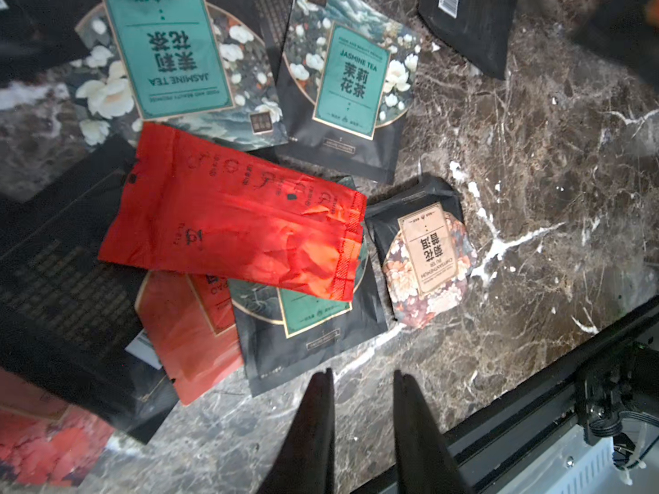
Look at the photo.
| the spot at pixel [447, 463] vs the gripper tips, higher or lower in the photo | Lower. |
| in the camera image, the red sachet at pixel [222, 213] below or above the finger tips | Above. |
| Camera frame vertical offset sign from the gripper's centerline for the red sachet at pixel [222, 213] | Up. |
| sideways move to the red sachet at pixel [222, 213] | Left 0.062 meters. |
